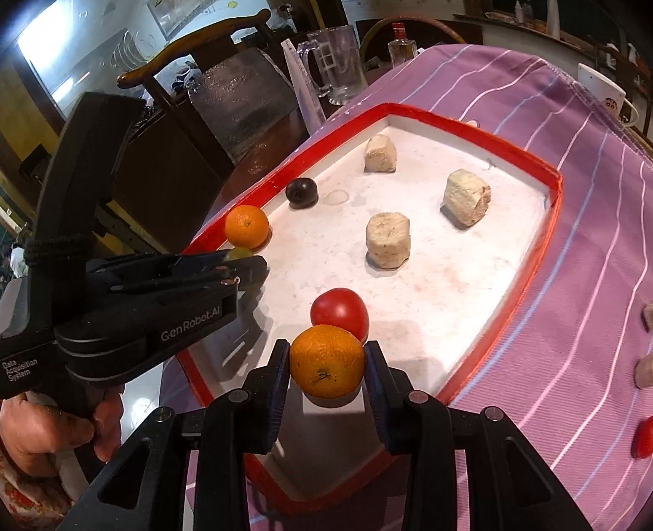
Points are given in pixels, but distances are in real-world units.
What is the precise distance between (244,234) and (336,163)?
120 mm

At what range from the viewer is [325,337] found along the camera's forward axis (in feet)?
0.361

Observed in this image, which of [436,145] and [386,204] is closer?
[386,204]

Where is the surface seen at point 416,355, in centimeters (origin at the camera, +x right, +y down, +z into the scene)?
(5.0, 4.9, 13.2)

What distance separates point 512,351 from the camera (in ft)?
0.379

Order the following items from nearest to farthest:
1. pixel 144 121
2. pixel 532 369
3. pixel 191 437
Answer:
pixel 191 437
pixel 532 369
pixel 144 121

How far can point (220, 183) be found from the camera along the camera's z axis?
0.543 metres

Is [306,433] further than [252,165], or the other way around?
[252,165]

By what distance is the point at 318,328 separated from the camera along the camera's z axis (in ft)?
0.382

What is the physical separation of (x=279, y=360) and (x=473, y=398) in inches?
4.11

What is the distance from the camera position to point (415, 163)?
0.215m

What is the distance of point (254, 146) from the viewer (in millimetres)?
395

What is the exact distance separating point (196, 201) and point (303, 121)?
770 millimetres

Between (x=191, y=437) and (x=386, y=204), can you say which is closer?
(x=191, y=437)

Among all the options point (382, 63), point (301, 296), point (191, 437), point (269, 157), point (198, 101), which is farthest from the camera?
point (382, 63)

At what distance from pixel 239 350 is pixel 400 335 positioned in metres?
0.106

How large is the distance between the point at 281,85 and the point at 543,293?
0.697 meters

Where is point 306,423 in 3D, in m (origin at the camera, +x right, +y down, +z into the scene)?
(-0.011, 0.088, 0.126)

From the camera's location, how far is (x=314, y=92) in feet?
0.954

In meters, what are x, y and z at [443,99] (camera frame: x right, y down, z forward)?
(0.148, -0.214, 0.256)

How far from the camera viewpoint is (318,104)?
0.300 m

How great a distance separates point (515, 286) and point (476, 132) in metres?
0.149

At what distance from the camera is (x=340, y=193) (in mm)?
217
